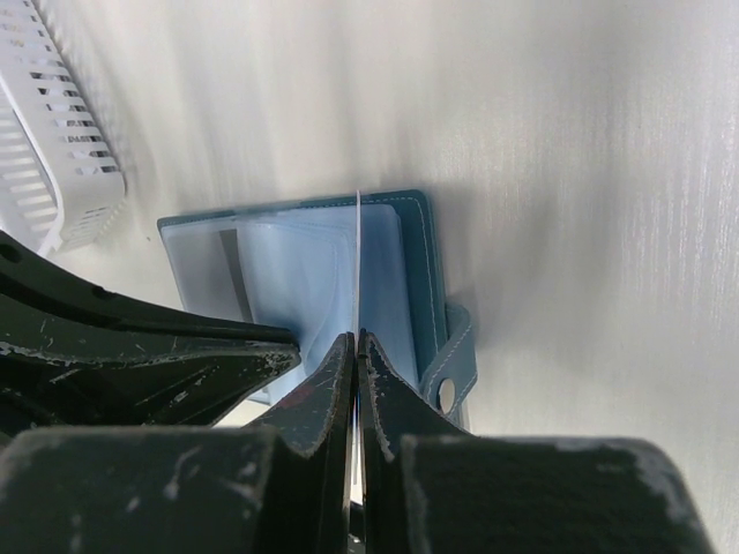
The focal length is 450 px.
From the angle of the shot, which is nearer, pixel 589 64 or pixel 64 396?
pixel 589 64

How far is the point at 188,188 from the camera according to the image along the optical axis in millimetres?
230

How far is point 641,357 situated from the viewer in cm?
13.1

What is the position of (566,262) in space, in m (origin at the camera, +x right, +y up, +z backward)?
(0.059, 0.005, -0.135)

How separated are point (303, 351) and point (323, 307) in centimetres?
3.0

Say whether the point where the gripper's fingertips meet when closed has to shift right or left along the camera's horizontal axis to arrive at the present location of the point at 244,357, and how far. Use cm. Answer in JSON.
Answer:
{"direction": "left", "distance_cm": 4.8}

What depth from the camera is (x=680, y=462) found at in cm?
13.2

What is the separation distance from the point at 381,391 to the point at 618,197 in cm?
8.5

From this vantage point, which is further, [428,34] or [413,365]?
[413,365]

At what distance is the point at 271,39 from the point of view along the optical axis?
0.174 meters

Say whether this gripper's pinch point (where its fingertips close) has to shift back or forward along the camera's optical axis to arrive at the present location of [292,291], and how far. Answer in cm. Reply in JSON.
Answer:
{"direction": "forward", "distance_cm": 4.3}

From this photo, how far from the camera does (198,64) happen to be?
0.201 m

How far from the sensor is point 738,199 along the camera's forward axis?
0.354 feet

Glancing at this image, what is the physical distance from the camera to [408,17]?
14.1 centimetres

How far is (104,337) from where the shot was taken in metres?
0.155

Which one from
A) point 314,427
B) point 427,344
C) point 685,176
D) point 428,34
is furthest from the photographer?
point 427,344

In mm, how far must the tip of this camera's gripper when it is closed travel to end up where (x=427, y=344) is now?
28

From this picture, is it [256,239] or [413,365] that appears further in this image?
[256,239]

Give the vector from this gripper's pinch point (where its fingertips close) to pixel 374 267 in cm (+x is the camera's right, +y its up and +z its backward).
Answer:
(0.6, 2.5, -1.3)

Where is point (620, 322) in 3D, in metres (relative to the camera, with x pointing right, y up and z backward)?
(0.073, -0.012, -0.131)

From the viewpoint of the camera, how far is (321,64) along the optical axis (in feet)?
0.539

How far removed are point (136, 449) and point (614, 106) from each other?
0.428 ft

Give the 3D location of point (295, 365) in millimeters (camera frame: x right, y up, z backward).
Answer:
(-33, -38, -204)

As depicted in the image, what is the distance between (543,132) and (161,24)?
18.3 cm

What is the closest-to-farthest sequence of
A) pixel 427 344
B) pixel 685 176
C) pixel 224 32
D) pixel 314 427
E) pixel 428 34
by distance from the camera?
pixel 314 427
pixel 685 176
pixel 428 34
pixel 427 344
pixel 224 32

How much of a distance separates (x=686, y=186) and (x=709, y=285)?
27 mm

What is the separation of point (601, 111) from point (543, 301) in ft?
0.187
